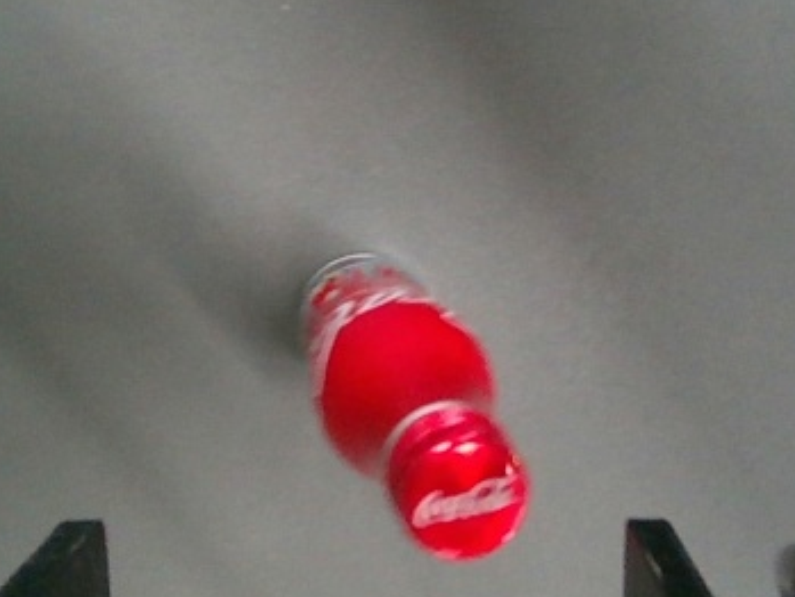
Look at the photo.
1. What depth does the camera see the bottle at pixel [404, 386] at? No need to be exact.
8 inches
